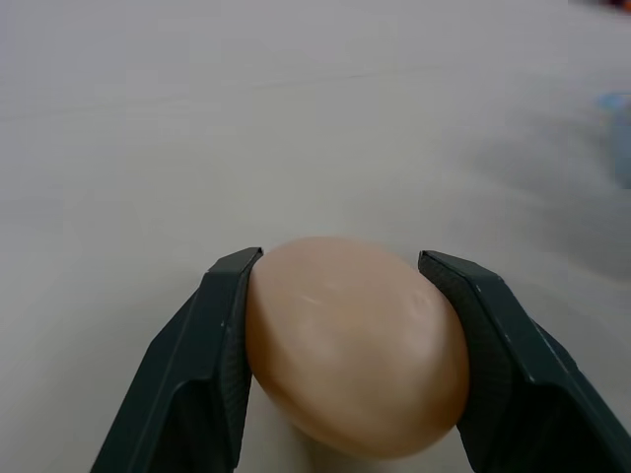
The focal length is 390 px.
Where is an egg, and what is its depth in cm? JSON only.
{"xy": [356, 345], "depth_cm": 6.7}
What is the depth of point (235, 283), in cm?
7.3
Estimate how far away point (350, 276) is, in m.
0.077
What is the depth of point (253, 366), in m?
0.074
